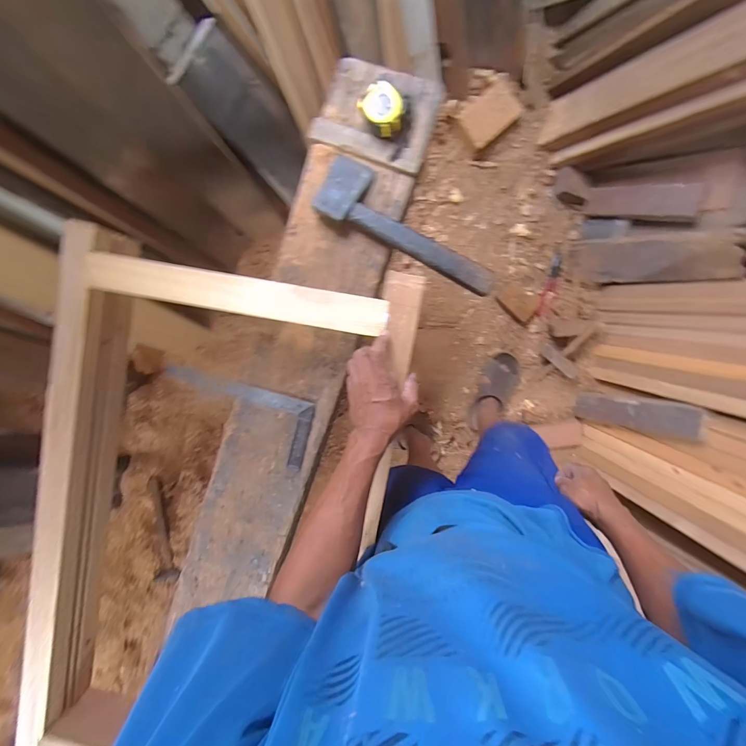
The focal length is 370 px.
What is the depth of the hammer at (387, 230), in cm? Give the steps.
Edge pixels: (318, 189), (495, 280)
Real size across the line of sight ≈ 33.6 cm
Size in the image = √((495 − 318)² + (280 − 189)²) = 199 px
Depth = focal length × real size ÷ size in the image = 370 × 33.6 ÷ 199 = 62.5 cm
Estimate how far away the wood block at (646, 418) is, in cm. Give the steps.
Edge pixels: (573, 407), (703, 425)
Real size across the line of sight ≈ 38.2 cm
Size in the image = √((703 − 573)² + (425 − 407)²) = 131 px
Depth = focal length × real size ÷ size in the image = 370 × 38.2 ÷ 131 = 107.9 cm
